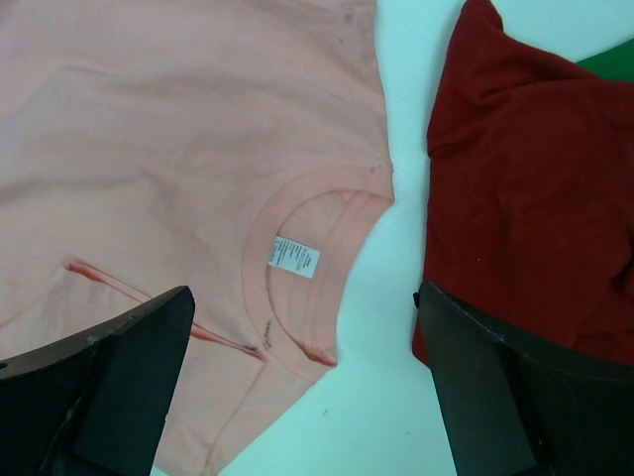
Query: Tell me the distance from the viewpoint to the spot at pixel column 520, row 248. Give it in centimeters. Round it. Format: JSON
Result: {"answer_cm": 30}
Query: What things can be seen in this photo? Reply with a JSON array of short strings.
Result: ["pale pink shirt", "small printed label", "dark red cloth", "green item at the edge", "two black gripper fingers"]
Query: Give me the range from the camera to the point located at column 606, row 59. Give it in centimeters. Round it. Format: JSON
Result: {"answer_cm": 30}
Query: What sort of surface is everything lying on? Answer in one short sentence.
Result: Everything is lying on a pale, bluish-white surface.
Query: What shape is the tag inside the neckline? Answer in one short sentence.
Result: The tag is a small rectangle.
